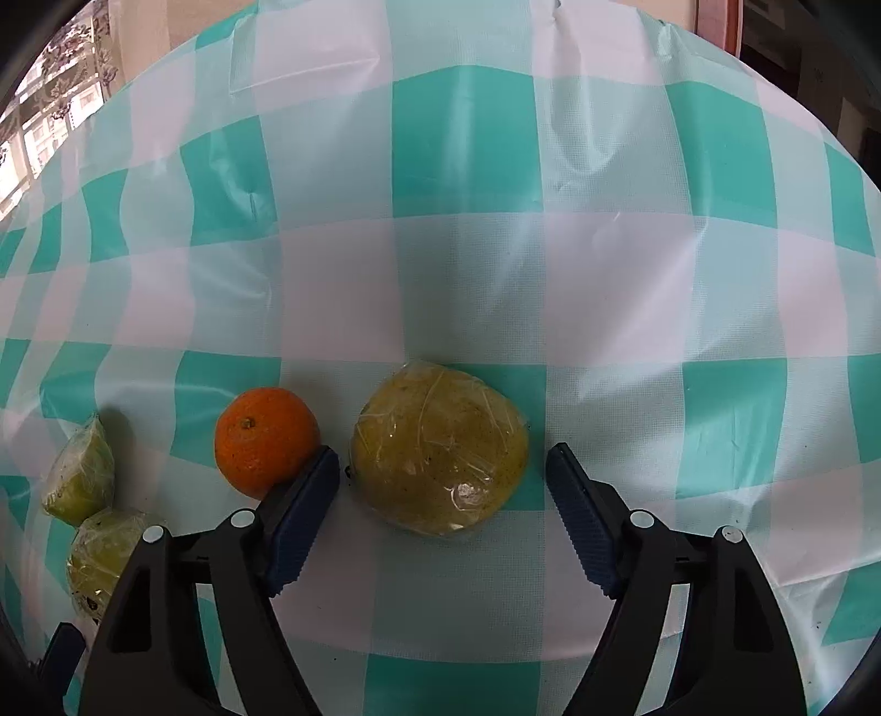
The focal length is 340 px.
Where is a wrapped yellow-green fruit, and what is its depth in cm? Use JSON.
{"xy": [440, 448], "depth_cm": 9.7}
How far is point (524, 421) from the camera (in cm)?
11.1
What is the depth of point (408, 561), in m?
0.10
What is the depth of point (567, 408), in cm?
12.4
